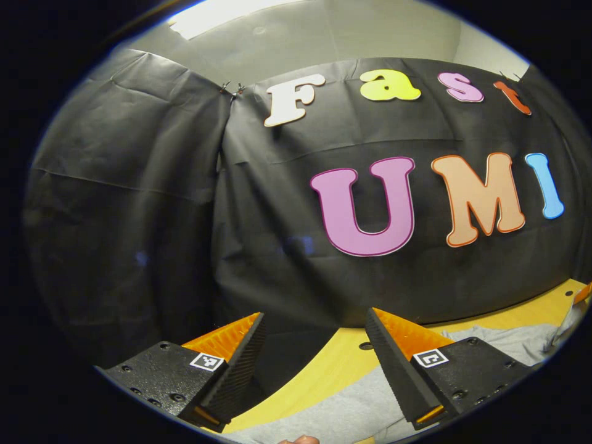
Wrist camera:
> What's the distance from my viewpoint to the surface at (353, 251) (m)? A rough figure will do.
Somewhere near 0.58 m.
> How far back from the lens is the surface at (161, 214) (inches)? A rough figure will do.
Roughly 19 in.
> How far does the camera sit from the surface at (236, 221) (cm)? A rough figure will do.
Maybe 71 cm.
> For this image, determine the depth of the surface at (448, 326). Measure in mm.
The depth is 410 mm.
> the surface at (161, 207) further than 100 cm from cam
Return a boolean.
False
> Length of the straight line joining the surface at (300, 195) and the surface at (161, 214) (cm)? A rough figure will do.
I get 45 cm.
